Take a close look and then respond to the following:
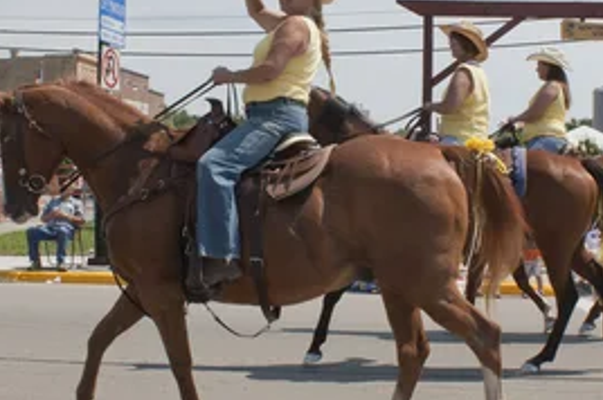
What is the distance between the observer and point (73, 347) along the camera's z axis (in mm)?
10295

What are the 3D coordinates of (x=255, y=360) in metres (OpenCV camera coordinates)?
(-0.38, 1.32, 9.68)

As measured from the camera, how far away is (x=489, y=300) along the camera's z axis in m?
7.00

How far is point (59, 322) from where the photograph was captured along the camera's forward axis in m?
12.1

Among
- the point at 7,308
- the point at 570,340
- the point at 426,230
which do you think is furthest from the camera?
the point at 7,308

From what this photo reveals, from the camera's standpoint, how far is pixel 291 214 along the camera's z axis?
6.13 meters

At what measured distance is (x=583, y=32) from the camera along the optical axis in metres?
25.3

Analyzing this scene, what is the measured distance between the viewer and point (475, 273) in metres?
7.49

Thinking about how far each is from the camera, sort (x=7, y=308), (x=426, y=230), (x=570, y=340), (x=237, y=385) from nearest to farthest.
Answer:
(x=426, y=230), (x=237, y=385), (x=570, y=340), (x=7, y=308)

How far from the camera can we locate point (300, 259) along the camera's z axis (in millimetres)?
6165

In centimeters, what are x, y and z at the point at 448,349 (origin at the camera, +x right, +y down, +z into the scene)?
(131, 133, 1035)

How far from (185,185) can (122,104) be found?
2.57ft

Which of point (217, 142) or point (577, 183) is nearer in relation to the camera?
point (217, 142)

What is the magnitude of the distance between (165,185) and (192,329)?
17.6 ft

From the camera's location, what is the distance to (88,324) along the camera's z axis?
11.9 metres

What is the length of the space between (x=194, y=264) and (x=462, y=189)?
4.86ft

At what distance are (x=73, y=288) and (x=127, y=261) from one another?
986 cm

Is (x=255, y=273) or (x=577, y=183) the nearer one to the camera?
(x=255, y=273)

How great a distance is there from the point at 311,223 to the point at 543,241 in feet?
12.1

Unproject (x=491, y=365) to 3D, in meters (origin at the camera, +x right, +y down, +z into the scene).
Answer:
(0.98, 0.85, 5.97)

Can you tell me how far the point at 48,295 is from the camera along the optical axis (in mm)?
14861

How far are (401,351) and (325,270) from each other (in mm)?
668

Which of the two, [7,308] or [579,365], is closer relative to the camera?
[579,365]
